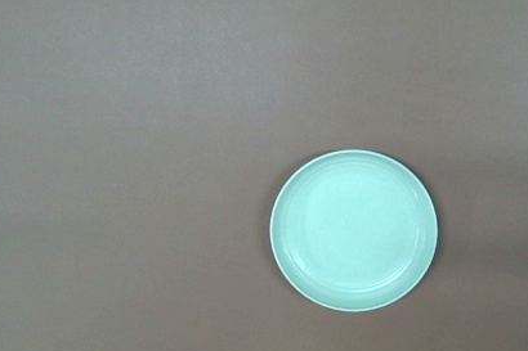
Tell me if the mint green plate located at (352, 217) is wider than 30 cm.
Nope
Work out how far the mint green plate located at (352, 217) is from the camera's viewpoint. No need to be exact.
61 cm
